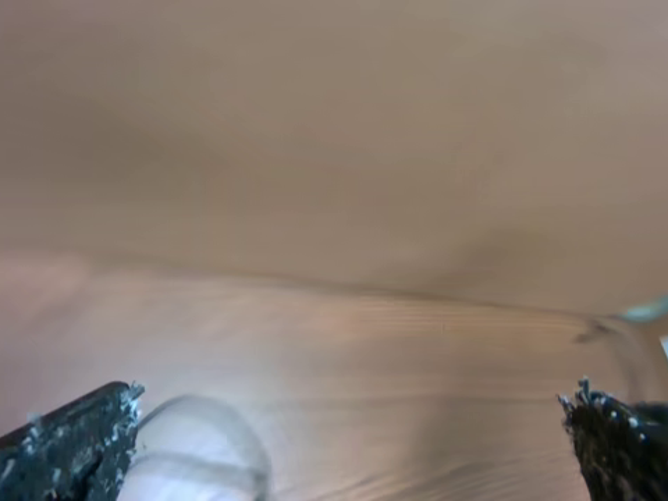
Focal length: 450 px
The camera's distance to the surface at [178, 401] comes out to 50.6 centimeters.
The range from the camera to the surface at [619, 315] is 99.4 centimeters.
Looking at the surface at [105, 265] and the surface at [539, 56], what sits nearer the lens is the surface at [539, 56].
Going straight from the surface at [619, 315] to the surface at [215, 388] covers 92.0 centimeters.
